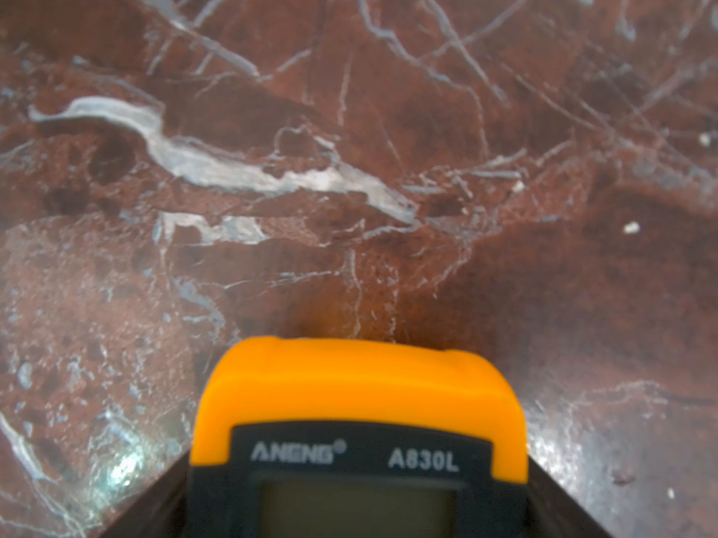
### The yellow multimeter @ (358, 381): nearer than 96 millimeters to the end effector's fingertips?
Yep

